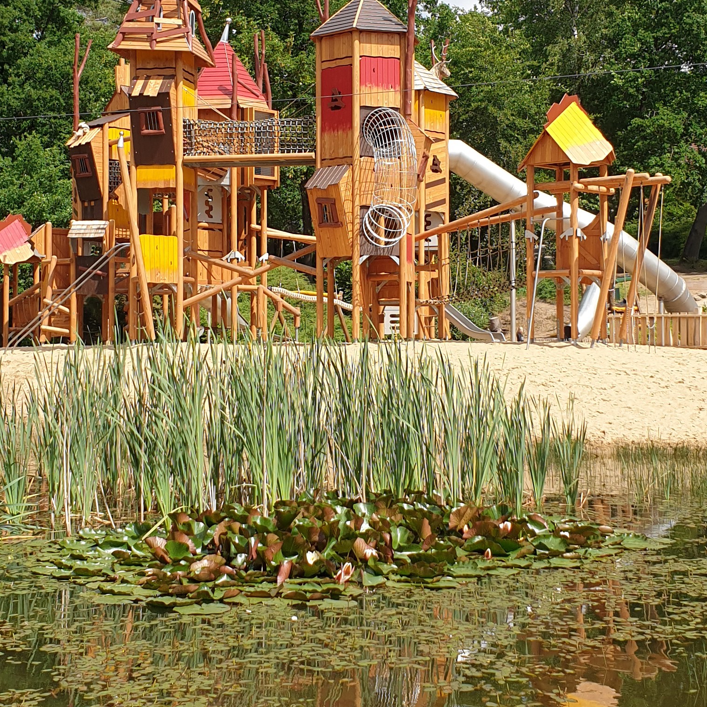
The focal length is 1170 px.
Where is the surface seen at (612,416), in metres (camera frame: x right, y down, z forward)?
(3.60, 0.86, 16.43)

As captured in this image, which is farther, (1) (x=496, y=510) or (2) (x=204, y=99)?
(2) (x=204, y=99)

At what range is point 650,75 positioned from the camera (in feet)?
125

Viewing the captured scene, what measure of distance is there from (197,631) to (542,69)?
37067mm

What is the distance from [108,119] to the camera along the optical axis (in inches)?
1009

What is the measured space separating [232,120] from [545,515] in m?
16.7

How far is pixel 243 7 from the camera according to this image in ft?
123

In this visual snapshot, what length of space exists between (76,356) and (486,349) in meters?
9.34

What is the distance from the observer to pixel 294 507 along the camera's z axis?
9.34 m

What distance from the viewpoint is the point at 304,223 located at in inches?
1489

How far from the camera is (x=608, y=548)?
9986mm

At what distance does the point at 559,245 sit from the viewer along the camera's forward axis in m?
23.3

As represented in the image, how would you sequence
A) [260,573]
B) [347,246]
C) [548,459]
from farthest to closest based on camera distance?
[347,246], [548,459], [260,573]

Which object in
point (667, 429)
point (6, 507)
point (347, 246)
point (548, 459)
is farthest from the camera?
point (347, 246)

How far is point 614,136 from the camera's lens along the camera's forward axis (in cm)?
3965

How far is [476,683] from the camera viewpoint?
691 cm

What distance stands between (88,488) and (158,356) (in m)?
1.38

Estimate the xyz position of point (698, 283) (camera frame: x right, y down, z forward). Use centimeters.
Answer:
(1065, -219, 3622)

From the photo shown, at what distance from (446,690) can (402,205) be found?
16.2 meters

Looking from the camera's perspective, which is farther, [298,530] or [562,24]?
[562,24]

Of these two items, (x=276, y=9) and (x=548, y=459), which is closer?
(x=548, y=459)

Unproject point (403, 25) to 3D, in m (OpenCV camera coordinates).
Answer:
(0.98, -6.45, 22.71)

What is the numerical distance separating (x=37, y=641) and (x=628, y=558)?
4.80 meters
